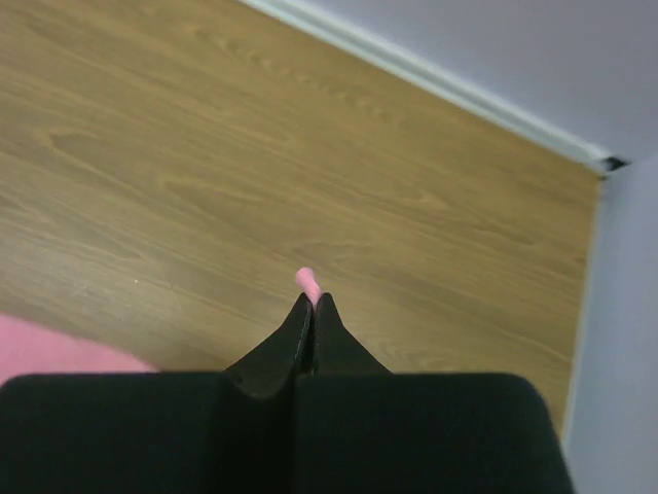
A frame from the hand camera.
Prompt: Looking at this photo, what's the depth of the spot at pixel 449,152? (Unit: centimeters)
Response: ~45.7 centimeters

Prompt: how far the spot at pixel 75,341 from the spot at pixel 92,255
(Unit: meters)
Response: ~0.071 meters

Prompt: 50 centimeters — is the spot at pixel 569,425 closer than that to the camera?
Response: yes

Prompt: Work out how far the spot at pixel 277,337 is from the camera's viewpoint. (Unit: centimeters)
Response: ~10.2 centimeters

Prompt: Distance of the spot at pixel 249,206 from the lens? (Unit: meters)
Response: ~0.386 meters

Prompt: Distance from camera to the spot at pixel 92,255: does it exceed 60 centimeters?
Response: no

